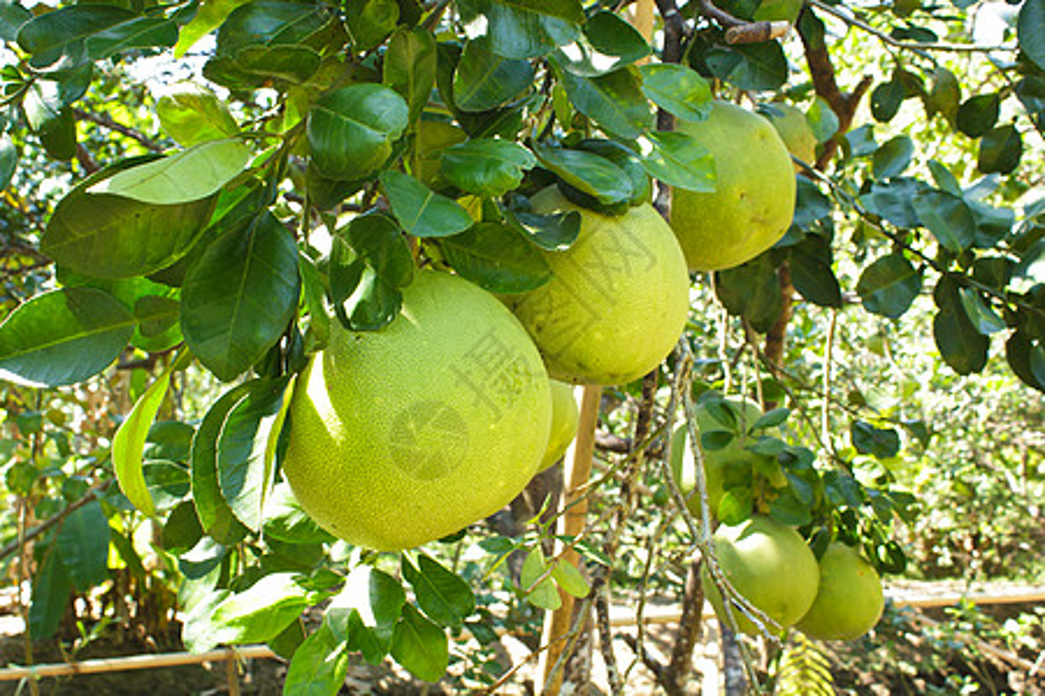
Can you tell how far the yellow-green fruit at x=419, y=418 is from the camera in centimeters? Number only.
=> 72.7
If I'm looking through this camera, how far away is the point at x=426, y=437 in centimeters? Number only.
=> 73.0
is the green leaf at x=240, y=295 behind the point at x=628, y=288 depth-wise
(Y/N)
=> N
